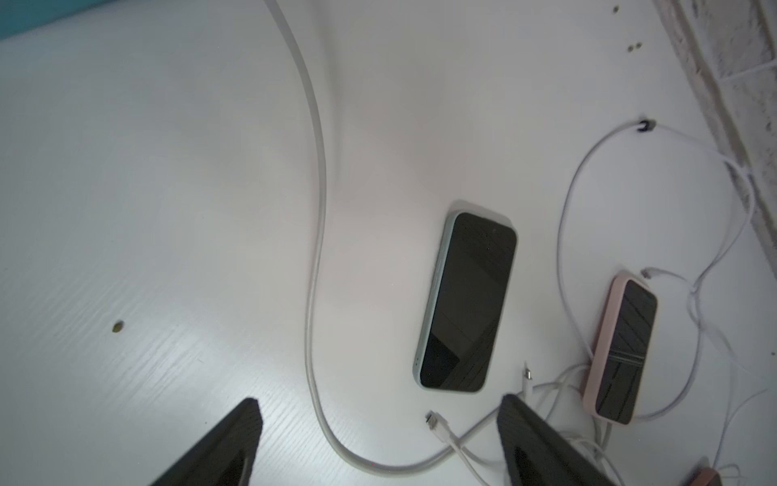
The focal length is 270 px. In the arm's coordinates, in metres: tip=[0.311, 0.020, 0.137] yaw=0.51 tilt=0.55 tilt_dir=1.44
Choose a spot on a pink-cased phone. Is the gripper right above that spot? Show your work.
Pink-cased phone: at (622, 348)
Where the gripper would land: (327, 312)
Error right in the picture ≈ 0.328 m
Error up in the picture ≈ -0.063 m
Picture right, in the arm's axes = (cos(yaw), sin(yaw)) = (cos(0.51), sin(0.51)) = (0.873, 0.488)
Picture up, in the arm's axes = (-sin(yaw), cos(yaw)) = (-0.488, 0.873)
Move = error right × picture right + error up × picture up = 0.328 × (0.873, 0.488) + (-0.063) × (-0.488, 0.873) = (0.317, 0.105) m
Goal = tip + move = (0.311, 0.020) + (0.317, 0.105) = (0.628, 0.125) m
Distance to move = √(0.317² + 0.105²) = 0.334 m
Lined up (within 0.02 m)? 0.334 ≥ 0.02, so no
